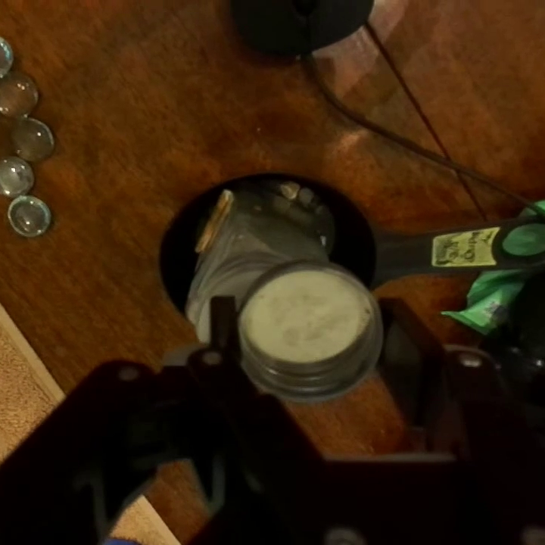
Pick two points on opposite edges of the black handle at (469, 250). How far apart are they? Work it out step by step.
True size ≈ 2.0 cm
Endpoints: (467, 227), (472, 272)
Size in the image = √((472 - 467)² + (272 - 227)²) = 45 px
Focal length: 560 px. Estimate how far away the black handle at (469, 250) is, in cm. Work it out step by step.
Distance from the camera = focal length × true size / size in the image = 560 × 2.0 / 45 = 24.9 cm
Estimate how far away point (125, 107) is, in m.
0.257
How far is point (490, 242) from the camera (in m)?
0.232
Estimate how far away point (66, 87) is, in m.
0.255
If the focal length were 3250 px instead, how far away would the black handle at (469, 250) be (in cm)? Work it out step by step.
Distance from the camera = focal length × true size / size in the image = 3250 × 2.0 / 45 = 144.4 cm
